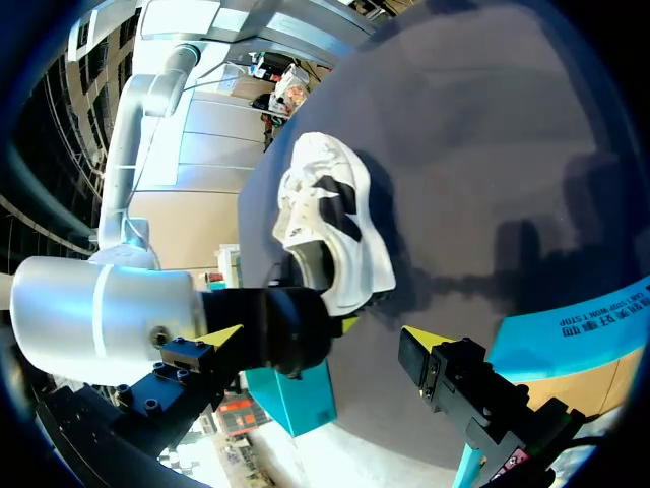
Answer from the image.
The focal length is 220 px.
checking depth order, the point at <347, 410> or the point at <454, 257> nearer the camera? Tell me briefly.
The point at <454, 257> is closer to the camera.
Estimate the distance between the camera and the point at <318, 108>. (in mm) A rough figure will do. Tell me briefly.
About 500 mm.
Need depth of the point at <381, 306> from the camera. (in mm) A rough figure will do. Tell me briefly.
Somewhere near 364 mm.
